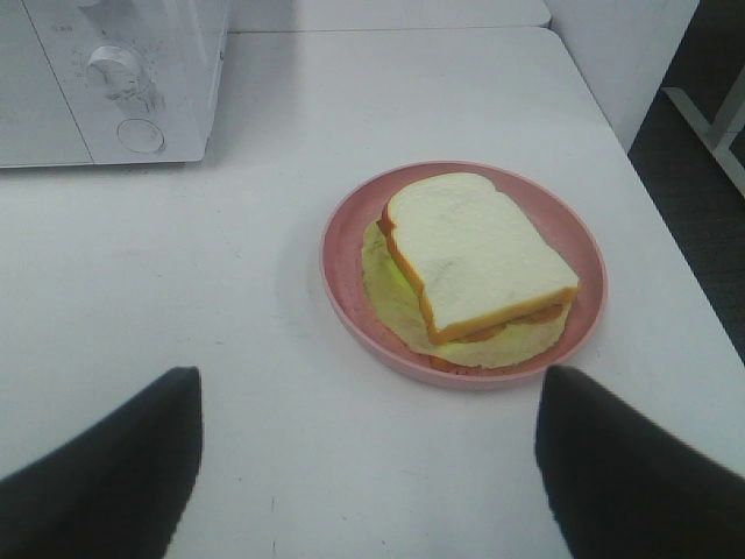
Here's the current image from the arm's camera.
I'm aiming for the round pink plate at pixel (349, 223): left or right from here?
left

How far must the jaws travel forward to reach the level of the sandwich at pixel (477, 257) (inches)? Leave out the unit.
10.8

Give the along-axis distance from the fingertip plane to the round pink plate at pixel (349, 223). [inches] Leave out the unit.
13.5

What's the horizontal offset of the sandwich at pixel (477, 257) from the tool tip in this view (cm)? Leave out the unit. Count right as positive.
+7.9

